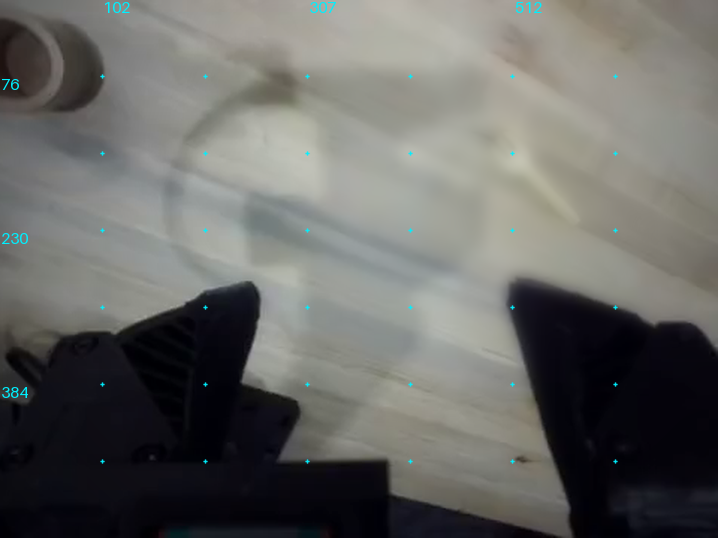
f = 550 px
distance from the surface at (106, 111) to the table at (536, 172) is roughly 0.33 m
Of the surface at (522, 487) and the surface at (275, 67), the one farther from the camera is the surface at (522, 487).
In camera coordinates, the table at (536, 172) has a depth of 0.46 m.
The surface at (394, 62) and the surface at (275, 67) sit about 0.09 m from each other.
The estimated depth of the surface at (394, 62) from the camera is 0.41 m.
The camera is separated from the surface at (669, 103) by 0.47 m.
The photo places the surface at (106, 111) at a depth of 0.38 m.
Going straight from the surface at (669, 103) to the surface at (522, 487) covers 0.41 m.
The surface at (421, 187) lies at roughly 0.45 m from the camera.
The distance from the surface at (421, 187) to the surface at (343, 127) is 0.08 m.
